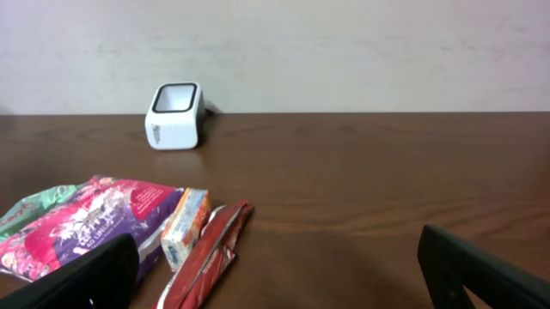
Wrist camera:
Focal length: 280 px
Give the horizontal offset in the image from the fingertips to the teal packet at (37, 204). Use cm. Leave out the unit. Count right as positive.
-26.0
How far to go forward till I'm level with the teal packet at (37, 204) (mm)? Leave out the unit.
179
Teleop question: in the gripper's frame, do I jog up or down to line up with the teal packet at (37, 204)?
down
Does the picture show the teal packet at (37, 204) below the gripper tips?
no
